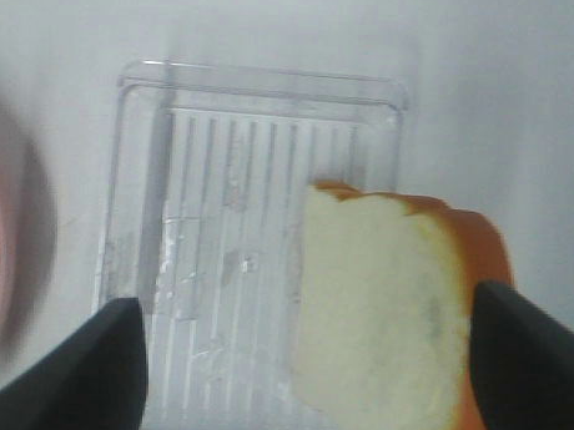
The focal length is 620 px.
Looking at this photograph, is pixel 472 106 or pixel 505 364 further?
pixel 472 106

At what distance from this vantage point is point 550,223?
0.34 m

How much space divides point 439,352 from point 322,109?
0.513 ft

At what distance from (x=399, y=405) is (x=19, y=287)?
0.686 ft

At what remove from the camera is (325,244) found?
0.978ft

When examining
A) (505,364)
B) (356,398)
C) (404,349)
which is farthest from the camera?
(356,398)

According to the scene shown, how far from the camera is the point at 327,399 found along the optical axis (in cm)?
28.9

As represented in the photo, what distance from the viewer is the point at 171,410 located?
1.116 feet

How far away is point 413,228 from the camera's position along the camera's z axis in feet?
0.77

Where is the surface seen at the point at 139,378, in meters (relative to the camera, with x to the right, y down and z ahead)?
(-0.027, 0.029, 0.116)

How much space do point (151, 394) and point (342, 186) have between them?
0.489 feet

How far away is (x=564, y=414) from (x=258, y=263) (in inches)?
10.00

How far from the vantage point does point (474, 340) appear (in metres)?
0.12

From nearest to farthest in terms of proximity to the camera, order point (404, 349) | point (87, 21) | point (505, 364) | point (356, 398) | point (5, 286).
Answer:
point (505, 364) → point (404, 349) → point (356, 398) → point (5, 286) → point (87, 21)

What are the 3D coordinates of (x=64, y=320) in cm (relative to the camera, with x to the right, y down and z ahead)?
(-11.7, 5.5, 33.6)

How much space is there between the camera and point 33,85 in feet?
1.07

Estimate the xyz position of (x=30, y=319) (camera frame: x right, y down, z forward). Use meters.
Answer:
(-0.134, 0.054, 0.336)

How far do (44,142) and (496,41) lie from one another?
9.63 inches

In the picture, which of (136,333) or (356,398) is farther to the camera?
(356,398)

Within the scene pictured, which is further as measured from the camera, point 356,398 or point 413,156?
point 413,156

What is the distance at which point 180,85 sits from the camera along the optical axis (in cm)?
32.7

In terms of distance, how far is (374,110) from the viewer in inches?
13.00

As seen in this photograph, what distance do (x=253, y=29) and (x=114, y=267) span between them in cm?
14.6
